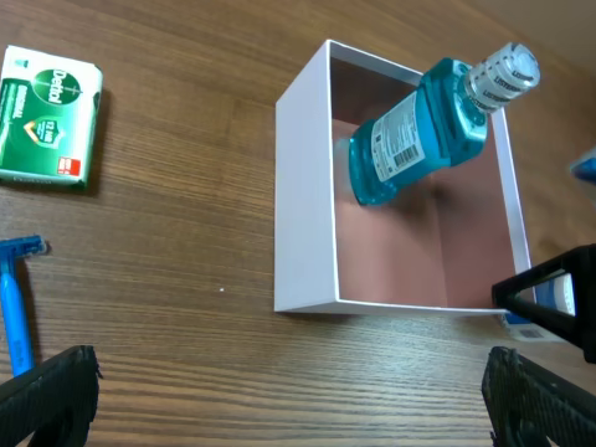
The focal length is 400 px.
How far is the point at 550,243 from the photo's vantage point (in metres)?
0.51

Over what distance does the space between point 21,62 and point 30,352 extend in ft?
0.59

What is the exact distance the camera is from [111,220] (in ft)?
0.92

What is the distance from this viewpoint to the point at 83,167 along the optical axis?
0.841 ft

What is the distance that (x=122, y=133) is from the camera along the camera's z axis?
299 mm

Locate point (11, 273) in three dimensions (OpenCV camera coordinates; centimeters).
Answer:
(-16.9, 3.0, 23.3)

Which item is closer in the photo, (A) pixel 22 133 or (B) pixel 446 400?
(A) pixel 22 133

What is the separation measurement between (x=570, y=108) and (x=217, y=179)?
1.943 feet

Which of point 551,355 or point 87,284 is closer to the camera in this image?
point 87,284

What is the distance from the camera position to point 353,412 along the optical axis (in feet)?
1.06

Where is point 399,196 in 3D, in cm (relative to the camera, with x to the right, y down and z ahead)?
(10.2, -2.7, 40.9)

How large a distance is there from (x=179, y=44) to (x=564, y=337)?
0.36 m

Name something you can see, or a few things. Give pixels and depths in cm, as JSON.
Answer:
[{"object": "green box", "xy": [41, 114], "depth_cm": 25.0}, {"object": "blue razor", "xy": [13, 304], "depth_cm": 22.8}, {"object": "container", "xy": [304, 186], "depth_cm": 29.3}]

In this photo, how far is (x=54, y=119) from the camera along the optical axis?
0.829 ft

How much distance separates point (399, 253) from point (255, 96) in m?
0.20

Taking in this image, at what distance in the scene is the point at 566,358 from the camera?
462mm

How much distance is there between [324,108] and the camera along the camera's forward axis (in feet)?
0.92
